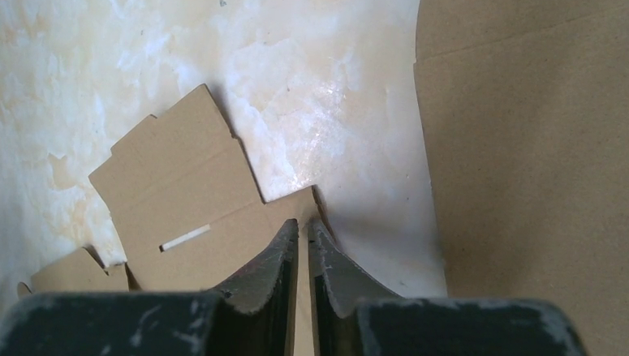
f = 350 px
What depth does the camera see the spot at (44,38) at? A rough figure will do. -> 26cm from the camera.
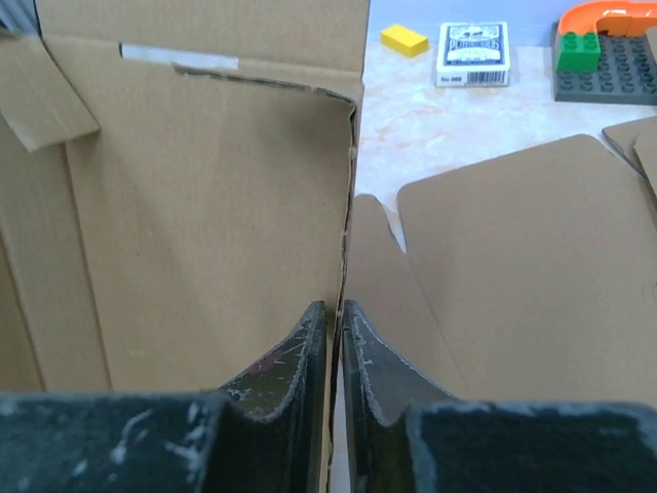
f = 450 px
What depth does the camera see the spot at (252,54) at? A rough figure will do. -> 14cm from the camera.
